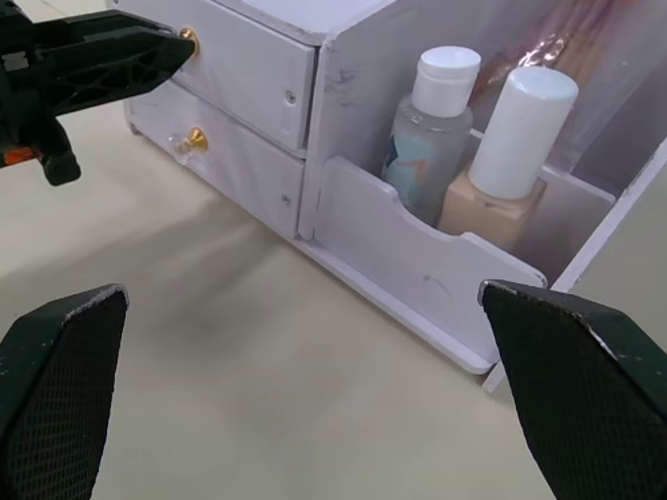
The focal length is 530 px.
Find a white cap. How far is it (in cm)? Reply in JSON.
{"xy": [536, 99], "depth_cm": 18.3}
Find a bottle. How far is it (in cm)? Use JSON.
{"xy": [433, 122], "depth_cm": 21.7}
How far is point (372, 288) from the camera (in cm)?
26.1
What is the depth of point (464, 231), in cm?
22.4
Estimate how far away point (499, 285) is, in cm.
9.4
